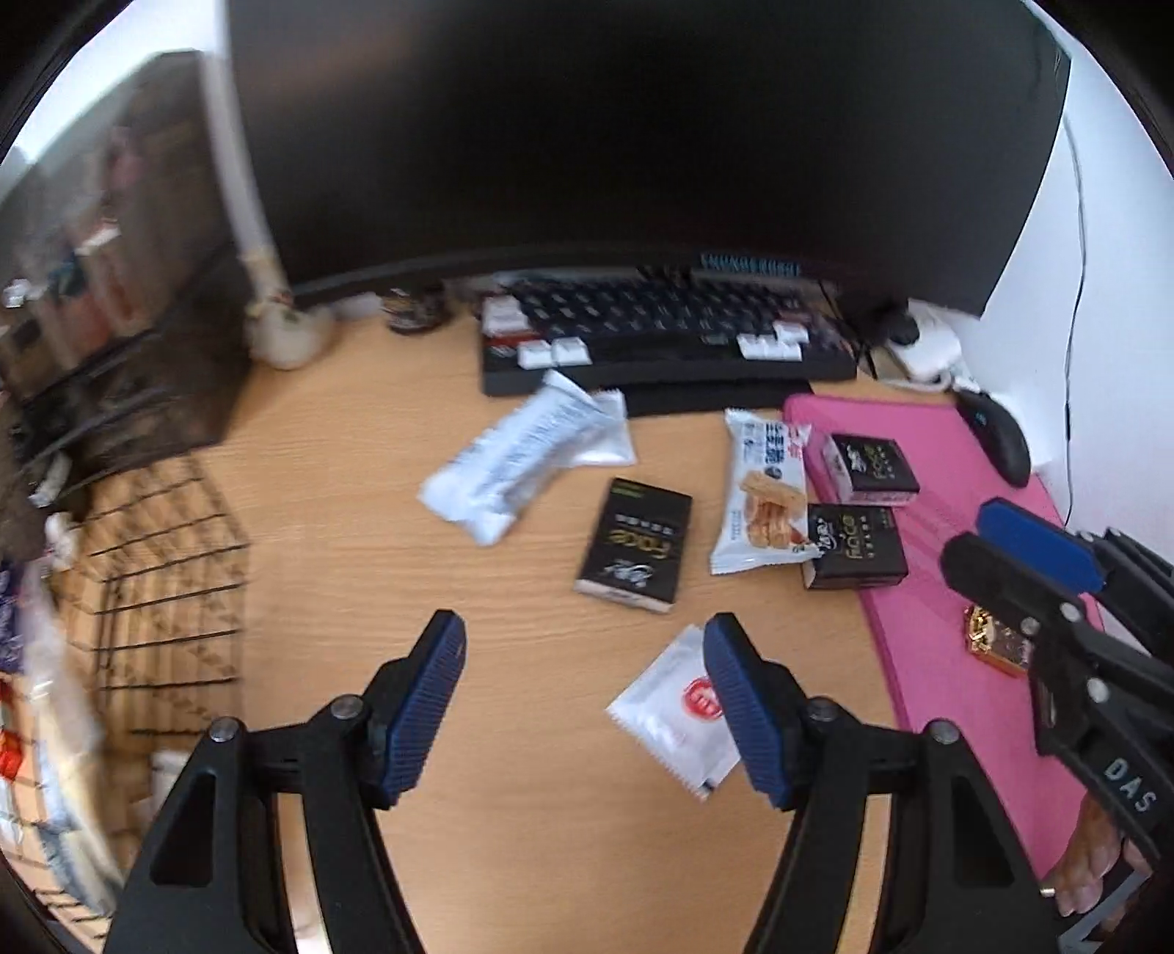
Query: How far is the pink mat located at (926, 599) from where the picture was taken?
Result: about 21.7 cm
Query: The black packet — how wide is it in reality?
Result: about 4.5 cm
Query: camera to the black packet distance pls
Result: about 21.6 cm
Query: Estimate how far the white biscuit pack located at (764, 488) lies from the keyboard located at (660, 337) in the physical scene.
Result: about 14.2 cm
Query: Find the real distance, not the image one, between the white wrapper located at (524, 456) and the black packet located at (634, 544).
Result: about 7.5 cm
